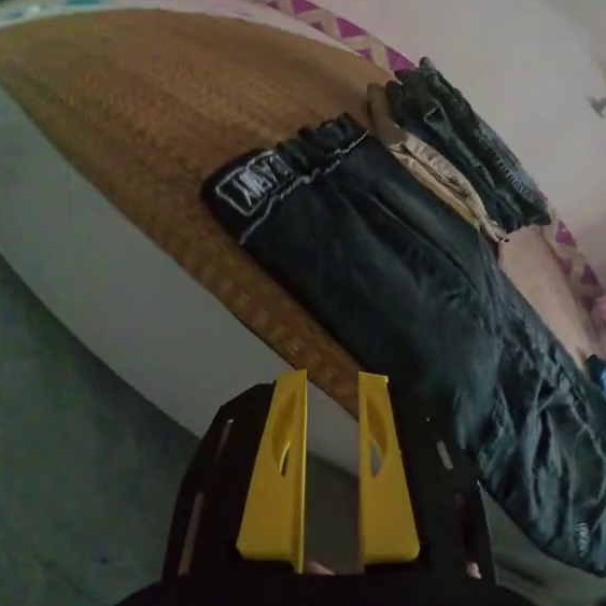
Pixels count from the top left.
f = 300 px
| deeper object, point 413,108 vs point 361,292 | point 413,108 |
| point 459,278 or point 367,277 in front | point 367,277 |
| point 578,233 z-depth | 66 inches |
